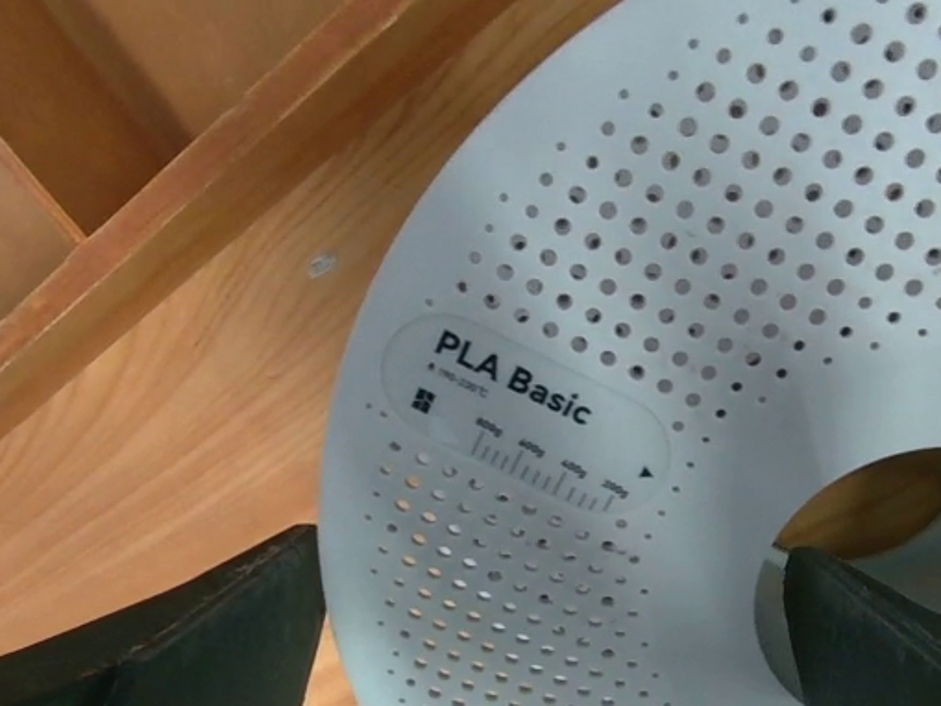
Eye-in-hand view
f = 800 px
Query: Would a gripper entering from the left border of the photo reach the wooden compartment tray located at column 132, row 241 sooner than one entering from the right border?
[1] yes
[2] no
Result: 1
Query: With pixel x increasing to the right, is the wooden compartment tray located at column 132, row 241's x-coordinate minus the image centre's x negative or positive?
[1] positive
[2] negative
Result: 2
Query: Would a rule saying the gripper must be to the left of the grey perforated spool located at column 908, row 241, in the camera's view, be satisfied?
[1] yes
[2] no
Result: 1
